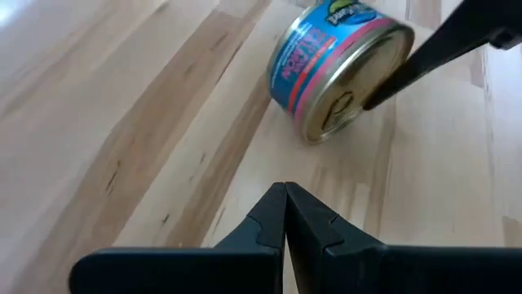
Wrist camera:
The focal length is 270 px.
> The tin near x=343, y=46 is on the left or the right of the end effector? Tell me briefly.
The tin near x=343, y=46 lies to the gripper's right.
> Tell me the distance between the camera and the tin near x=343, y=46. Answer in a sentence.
From the lens, the tin near x=343, y=46 is about 0.130 m away.
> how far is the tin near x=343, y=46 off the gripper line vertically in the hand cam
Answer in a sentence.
The gripper's vertical error to the tin near x=343, y=46, expressed in its own frame, is 0.059 m up.
